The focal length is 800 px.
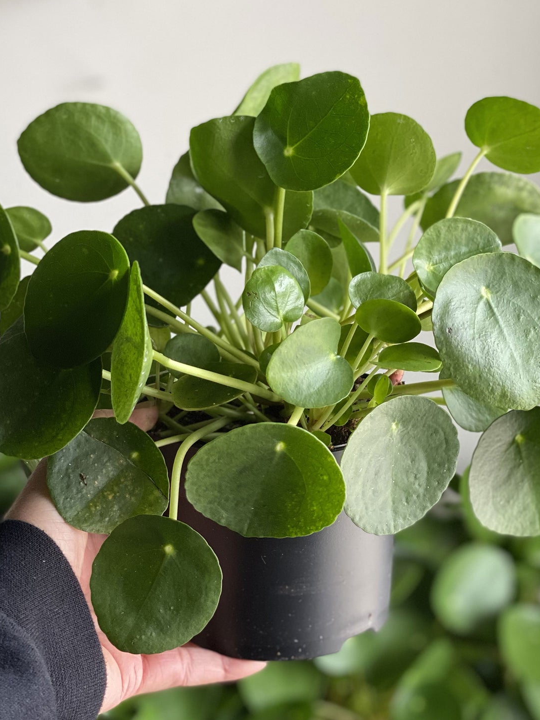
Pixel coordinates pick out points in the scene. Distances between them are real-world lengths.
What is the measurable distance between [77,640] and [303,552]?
0.57 ft

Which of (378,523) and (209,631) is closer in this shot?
(378,523)

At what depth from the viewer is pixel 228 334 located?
64 cm

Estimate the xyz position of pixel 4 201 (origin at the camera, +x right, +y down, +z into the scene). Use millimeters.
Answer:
(-330, -197, 996)

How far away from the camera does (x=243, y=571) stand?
1.78 feet

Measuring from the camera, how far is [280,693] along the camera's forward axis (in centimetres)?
118

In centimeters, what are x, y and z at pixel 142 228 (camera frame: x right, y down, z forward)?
(-9, -9, 57)

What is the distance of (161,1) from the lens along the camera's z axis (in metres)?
1.16

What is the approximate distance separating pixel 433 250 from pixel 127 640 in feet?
0.96

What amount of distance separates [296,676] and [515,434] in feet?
2.73

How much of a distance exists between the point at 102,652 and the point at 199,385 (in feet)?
0.75

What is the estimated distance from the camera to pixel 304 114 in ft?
1.59

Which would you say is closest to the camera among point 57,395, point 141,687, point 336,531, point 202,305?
point 57,395

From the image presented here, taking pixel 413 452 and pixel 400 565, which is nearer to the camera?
pixel 413 452

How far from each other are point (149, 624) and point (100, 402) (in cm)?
15

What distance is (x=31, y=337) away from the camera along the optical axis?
1.43 ft

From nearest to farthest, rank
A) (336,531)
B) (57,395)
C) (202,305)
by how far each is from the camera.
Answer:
1. (57,395)
2. (336,531)
3. (202,305)

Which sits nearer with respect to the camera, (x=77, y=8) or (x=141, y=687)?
(x=141, y=687)

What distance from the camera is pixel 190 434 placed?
0.53 metres

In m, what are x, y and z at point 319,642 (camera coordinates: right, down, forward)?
(0.04, 0.20, 0.57)

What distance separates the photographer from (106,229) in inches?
41.6

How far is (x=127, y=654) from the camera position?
64 centimetres

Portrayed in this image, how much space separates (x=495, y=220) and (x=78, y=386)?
37cm
